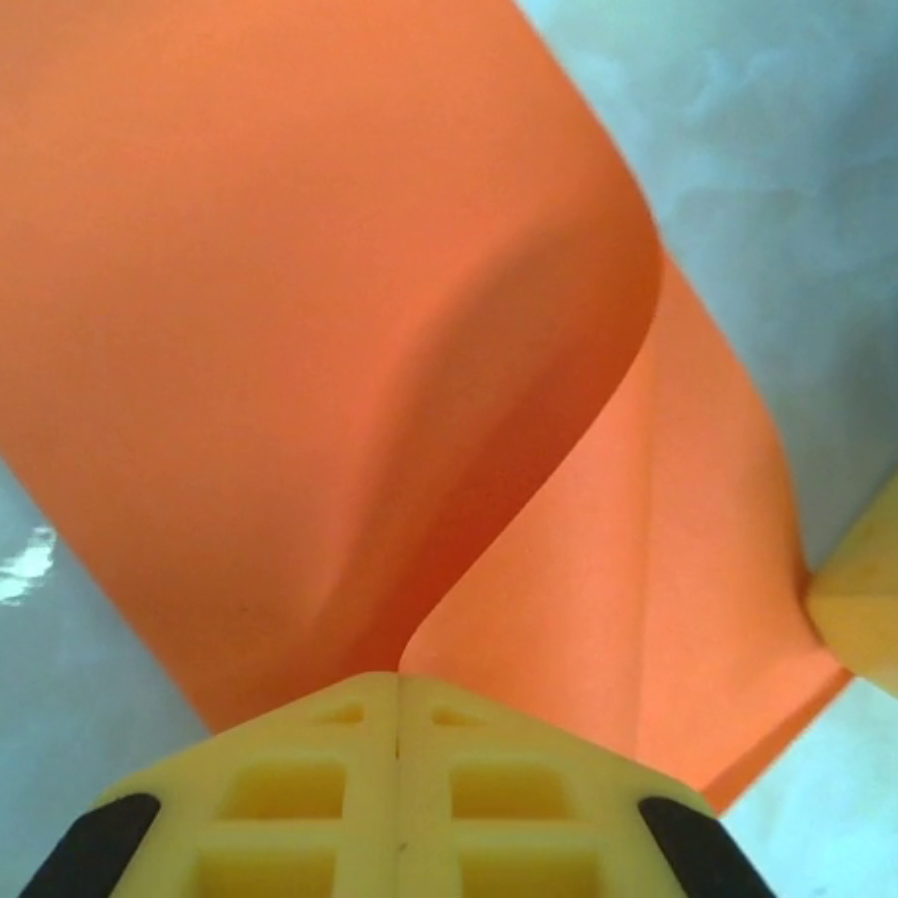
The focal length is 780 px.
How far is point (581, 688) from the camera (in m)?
0.12
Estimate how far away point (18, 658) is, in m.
0.10
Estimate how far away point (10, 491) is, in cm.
9.9
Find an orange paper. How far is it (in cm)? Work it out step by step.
Position in the image: (268, 247)
Endpoints: (55, 521), (601, 131)
Size in the image = √((601 − 55)² + (521 − 131)²) = 671 px
Real size ≈ 9.9 cm
Distance from the camera = focal length × real size / size in the image = 780 × 9.9 / 671 = 11.5 cm
